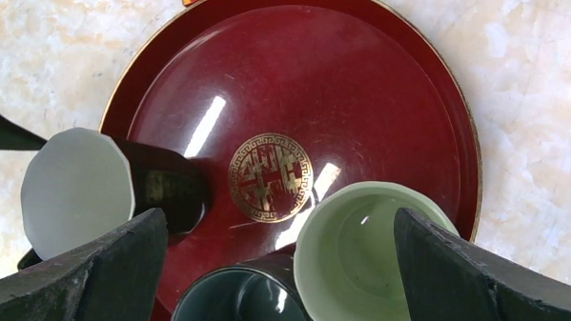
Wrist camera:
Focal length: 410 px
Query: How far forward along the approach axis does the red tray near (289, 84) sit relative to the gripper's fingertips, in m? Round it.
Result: Approximately 0.18 meters.
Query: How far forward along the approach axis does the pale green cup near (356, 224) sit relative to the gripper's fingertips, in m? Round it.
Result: Approximately 0.08 meters.
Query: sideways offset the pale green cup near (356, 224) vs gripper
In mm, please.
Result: Should be 51 millimeters right.
